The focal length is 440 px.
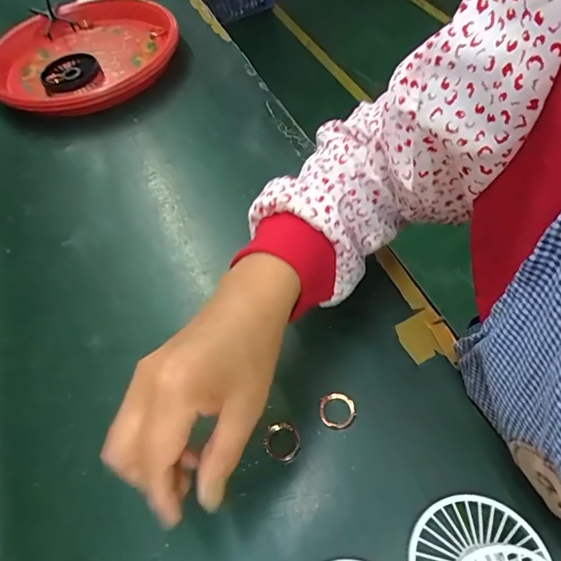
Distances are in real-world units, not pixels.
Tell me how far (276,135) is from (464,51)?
0.349 meters

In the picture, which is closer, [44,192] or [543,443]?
[543,443]

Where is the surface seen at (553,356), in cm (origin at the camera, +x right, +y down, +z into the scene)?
(13.6, 3.8, 21.8)

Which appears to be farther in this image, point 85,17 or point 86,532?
point 85,17

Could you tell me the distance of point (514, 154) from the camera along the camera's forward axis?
0.226 metres

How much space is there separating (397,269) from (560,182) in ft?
0.661

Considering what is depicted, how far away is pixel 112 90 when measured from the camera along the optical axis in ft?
1.835

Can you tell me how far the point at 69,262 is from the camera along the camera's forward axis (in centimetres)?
46.2

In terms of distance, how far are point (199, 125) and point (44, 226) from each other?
0.772ft

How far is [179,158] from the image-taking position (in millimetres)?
552

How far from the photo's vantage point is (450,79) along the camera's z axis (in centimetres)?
23.9

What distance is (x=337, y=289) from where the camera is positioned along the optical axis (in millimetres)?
331

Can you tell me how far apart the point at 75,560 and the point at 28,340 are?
0.201 m

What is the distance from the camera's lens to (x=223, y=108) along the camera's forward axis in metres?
0.598

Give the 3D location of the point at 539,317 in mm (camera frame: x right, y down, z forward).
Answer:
(135, 19, 230)

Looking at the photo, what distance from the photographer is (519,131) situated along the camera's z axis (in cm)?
21.5

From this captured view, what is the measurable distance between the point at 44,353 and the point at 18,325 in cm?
4.7

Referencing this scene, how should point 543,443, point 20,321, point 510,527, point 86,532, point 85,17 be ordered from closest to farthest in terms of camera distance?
point 543,443 < point 510,527 < point 86,532 < point 20,321 < point 85,17

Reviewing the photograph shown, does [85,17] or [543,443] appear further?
[85,17]

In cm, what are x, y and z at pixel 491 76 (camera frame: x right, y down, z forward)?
(10.4, -10.0, 21.7)

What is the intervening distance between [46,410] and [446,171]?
1.212 feet

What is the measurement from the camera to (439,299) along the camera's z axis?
1.255 metres

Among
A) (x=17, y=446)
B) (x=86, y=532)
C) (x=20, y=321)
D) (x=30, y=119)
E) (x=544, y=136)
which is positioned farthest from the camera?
(x=30, y=119)
